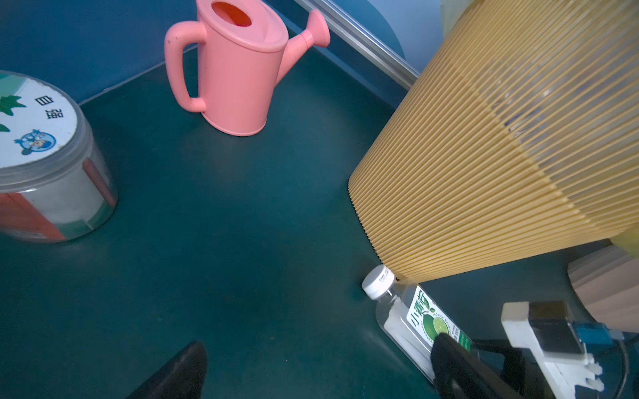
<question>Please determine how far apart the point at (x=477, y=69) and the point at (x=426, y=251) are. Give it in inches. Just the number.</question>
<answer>6.7</answer>
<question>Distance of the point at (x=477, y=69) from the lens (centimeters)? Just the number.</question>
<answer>17.9</answer>
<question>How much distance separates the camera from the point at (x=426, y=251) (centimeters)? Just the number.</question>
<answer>26.4</answer>
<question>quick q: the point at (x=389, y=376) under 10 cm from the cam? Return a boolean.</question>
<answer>false</answer>
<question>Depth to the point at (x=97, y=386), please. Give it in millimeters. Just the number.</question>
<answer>162</answer>
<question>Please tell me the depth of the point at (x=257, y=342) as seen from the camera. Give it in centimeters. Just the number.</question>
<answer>21.5</answer>
